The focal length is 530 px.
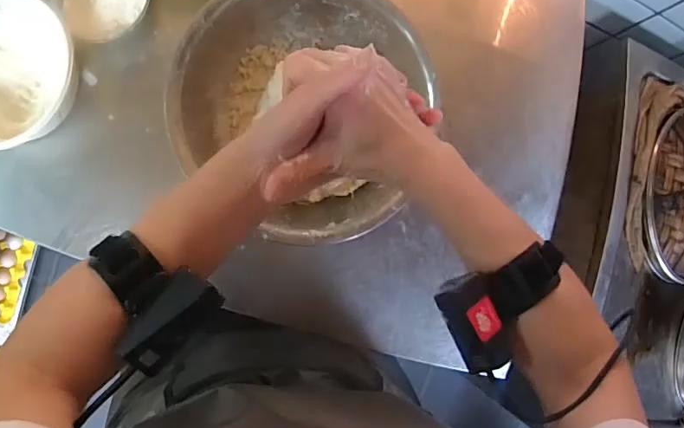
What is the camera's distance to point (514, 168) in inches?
25.61

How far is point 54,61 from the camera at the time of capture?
53.1 cm

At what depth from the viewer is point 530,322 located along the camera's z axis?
0.362 m

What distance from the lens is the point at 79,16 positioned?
532mm

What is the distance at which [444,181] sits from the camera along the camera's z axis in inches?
14.45

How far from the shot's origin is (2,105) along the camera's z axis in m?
0.521

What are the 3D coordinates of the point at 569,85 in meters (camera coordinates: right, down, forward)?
(0.316, -0.153, 0.656)

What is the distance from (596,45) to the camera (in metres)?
0.932

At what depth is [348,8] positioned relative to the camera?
1.780ft

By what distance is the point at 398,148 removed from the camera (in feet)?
1.179
